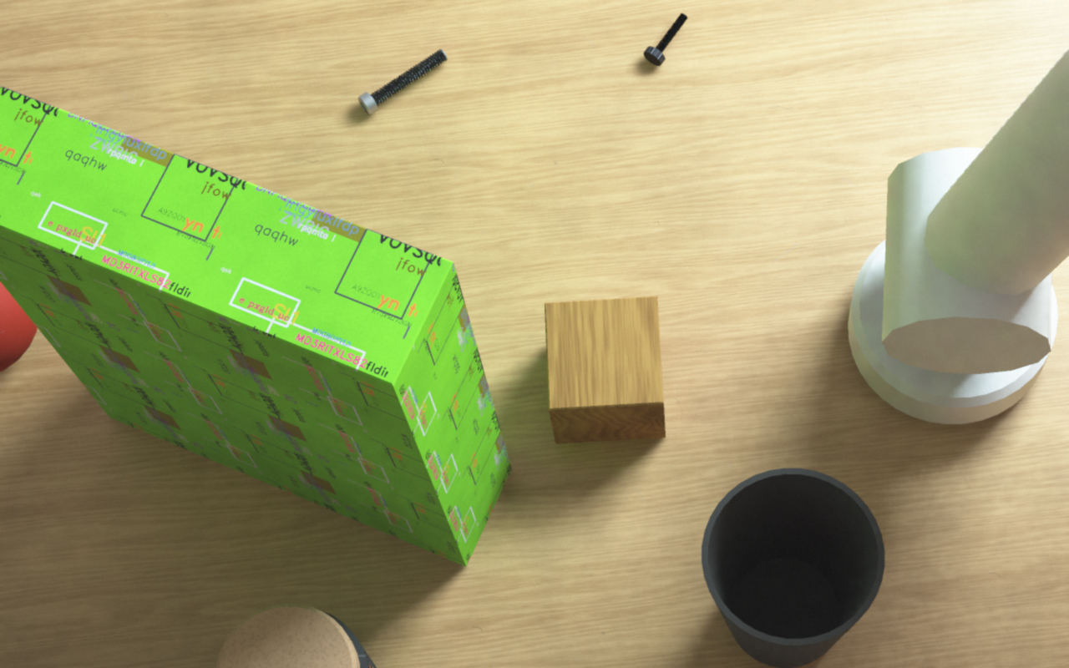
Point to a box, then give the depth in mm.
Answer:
(252, 327), 891 mm

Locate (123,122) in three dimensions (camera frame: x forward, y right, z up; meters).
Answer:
(1.250, -0.230, 0.118)

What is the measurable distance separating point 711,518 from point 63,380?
0.38m

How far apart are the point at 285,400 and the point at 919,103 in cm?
42.9

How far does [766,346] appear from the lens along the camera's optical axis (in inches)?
46.36

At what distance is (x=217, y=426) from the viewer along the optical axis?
109.1 centimetres

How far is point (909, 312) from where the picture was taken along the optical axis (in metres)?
1.05

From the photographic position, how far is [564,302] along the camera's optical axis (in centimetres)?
113.3

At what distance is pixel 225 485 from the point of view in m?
1.17

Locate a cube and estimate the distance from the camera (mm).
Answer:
[605,370], 1118 mm

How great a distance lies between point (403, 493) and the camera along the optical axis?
41.37 inches

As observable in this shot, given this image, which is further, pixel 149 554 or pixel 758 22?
pixel 758 22

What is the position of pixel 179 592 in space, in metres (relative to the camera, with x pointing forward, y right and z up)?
(1.154, -0.183, -0.133)

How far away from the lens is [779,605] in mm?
1125

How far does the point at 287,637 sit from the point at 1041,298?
387mm

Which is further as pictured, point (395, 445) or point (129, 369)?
point (129, 369)

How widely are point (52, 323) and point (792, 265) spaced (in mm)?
394

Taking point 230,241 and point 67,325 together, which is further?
point 67,325

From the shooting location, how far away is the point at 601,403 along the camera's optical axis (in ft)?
3.65
